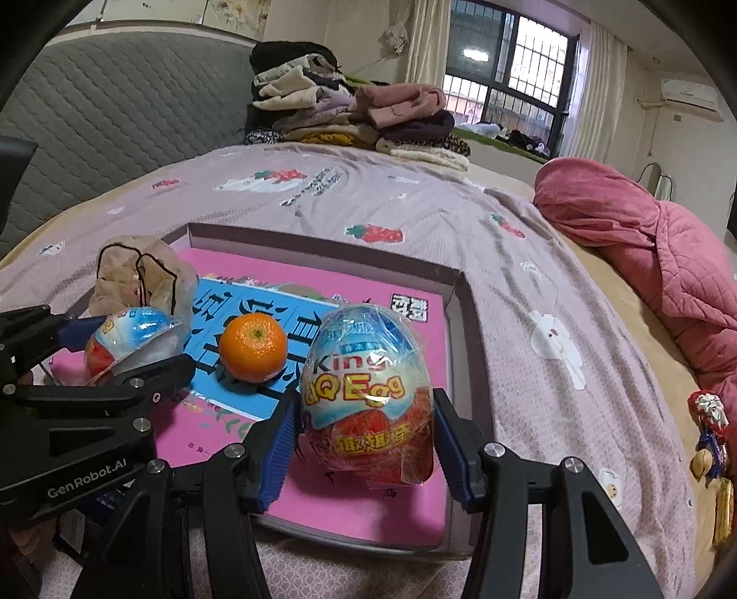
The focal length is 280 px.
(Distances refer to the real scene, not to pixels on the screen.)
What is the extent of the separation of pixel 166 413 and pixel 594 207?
818 millimetres

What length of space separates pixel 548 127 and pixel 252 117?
10.471 ft

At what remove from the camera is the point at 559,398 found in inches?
6.64

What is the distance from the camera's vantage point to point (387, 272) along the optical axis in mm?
254

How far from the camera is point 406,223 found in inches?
15.04

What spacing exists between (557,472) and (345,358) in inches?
3.13

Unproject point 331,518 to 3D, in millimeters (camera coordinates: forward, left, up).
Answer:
(102, 15, -86)

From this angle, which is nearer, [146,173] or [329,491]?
[329,491]

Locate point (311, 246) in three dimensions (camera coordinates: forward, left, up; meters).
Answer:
(0.256, 0.051, 0.072)

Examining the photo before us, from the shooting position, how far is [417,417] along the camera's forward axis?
9.4 centimetres

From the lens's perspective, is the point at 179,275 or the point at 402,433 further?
the point at 179,275

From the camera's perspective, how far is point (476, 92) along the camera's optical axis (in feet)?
7.172

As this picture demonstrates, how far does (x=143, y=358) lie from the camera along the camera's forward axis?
103 mm

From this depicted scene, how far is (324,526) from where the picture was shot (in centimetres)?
9.9

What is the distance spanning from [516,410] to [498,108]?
3498mm

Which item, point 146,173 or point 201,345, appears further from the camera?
point 146,173

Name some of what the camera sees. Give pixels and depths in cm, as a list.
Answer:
- orange (254, 348): 13.8 cm
- upright egg (369, 396): 8.8 cm

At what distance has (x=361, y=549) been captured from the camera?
7.2cm
